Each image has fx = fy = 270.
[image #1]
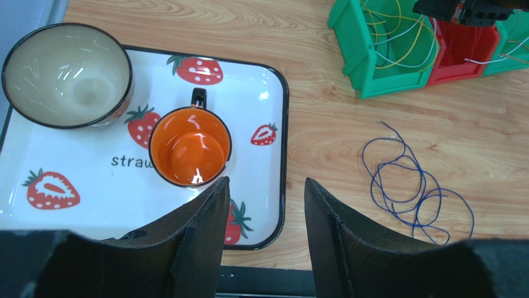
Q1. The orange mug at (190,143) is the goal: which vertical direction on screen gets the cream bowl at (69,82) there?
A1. Down.

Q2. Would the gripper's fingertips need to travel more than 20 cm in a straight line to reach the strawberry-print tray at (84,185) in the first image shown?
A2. Yes.

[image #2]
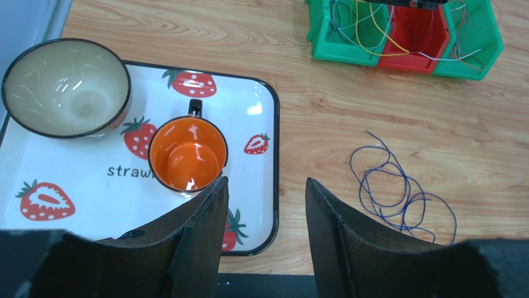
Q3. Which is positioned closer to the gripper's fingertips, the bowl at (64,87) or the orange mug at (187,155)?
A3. The orange mug.

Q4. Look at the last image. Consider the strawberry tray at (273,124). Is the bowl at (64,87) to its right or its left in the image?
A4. Left.

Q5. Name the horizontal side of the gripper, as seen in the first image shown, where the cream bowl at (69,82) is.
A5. Left.

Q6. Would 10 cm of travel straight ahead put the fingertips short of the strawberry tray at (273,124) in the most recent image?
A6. Yes.

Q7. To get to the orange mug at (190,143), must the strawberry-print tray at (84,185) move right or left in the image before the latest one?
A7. Right.

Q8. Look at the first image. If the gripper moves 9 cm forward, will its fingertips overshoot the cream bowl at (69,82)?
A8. No.

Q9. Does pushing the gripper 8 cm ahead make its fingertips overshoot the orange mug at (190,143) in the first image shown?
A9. No.

